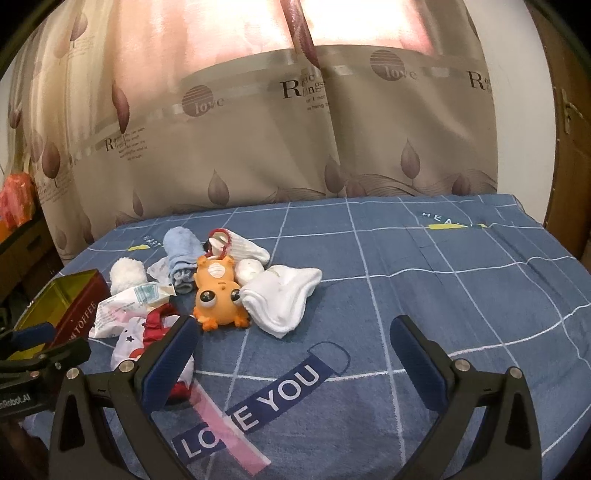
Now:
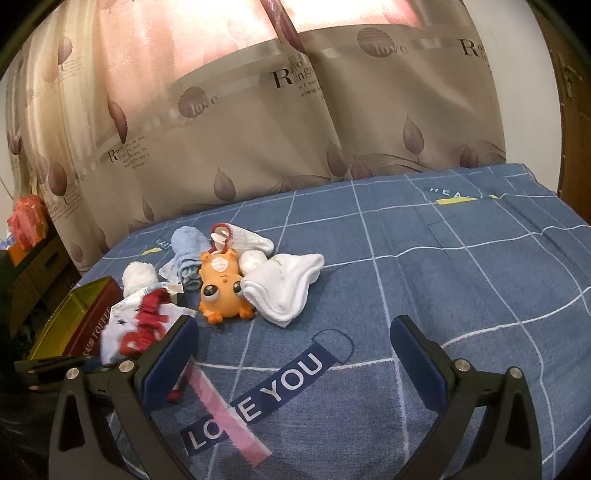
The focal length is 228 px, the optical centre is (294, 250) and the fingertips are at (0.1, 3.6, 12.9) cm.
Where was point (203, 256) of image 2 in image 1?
[200, 260]
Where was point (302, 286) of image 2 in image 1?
[301, 299]
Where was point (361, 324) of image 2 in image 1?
[357, 338]
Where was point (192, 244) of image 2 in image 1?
[185, 246]
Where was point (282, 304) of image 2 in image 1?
[281, 316]
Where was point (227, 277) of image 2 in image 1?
[225, 284]
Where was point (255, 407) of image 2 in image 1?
[251, 417]
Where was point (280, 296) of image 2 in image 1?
[279, 308]
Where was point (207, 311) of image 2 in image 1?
[202, 317]
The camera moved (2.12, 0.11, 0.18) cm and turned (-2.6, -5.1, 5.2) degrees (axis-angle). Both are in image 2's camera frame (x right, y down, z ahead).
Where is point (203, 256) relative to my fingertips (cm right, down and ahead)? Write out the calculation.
Match in image 1: (200, 260)
Lens distortion: small
Corrected for the turn = (200, 260) rotated by (2.6, 5.1, -5.2) degrees = (224, 257)
Disparity in x = 224 - 203 = 21 px
Pixels from centre = 224 - 294 = -70 px
Depth = (focal length * move right - pixels from centre * move ahead) / disparity = (228 * 2.12 - (-70) * 0.18) / 21 = (483.36 - (-12.6)) / 21 = 495.96 / 21 = 23.6 cm
Right of the camera ≈ -9.9 cm
Down from the camera ≈ 0.6 cm
From the fingertips = (right, down, depth) - fingertips = (-9.9, 0.6, 23.6) - (0.1, 3.6, 12.9) = (-10.0, -3.0, 10.7) cm
Between the fingers? no
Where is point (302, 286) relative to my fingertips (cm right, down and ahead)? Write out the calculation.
Match in image 1: (301, 299)
Lens distortion: small
Corrected for the turn = (301, 299) rotated by (2.6, 5.1, -5.2) degrees = (325, 287)
Disparity in x = 325 - 302 = 23 px
Pixels from centre = 325 - 294 = 31 px
Depth = (focal length * move right - pixels from centre * move ahead) / disparity = (228 * 2.12 - 31 * 0.18) / 23 = (483.36 - 5.58) / 23 = 477.78 / 23 = 20.8 cm
Right of the camera = (x - centre x) * depth / focal length = (302 - 294) * 20.8 / 228 = 0.7 cm
Down from the camera = (y - centre y) * depth / focal length = (286 - 250) * 20.8 / 228 = 3.3 cm
From the fingertips = (right, down, depth) - fingertips = (0.7, 3.3, 20.8) - (0.1, 3.6, 12.9) = (0.6, -0.3, 7.9) cm
Between the fingers? no
